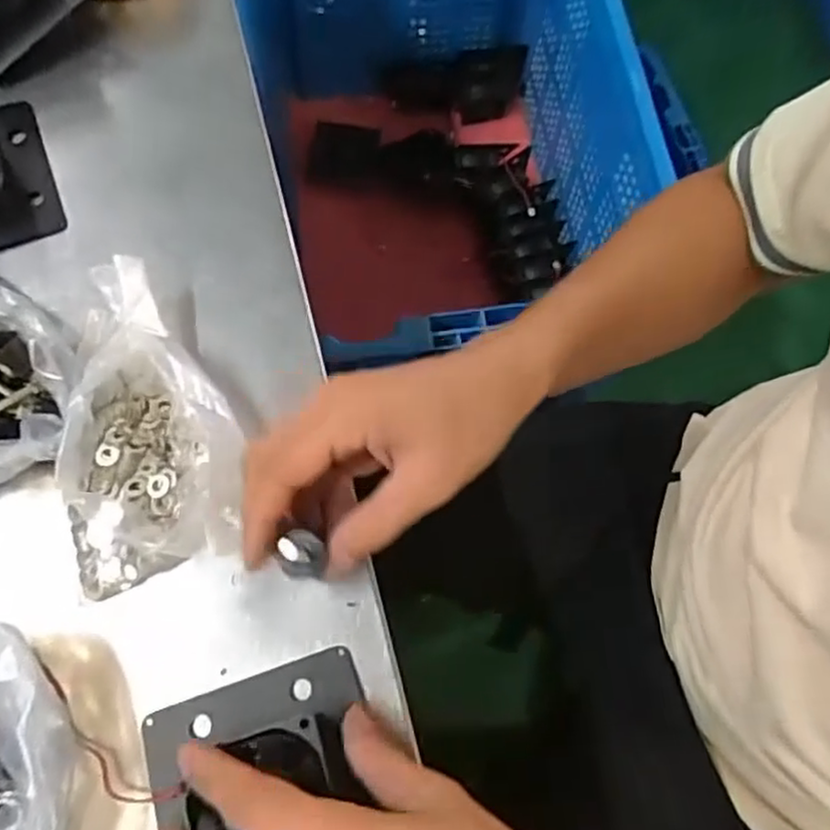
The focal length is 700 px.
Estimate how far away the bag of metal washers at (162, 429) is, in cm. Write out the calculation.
Endpoints: (114, 255), (184, 563)
Actual span ≈ 15.5 cm
Span in the image = √((184 − 114)² + (563 − 255)²) = 316 px
Depth = focal length × actual span ÷ span in the image = 700 × 15.5 ÷ 316 = 34.3 cm
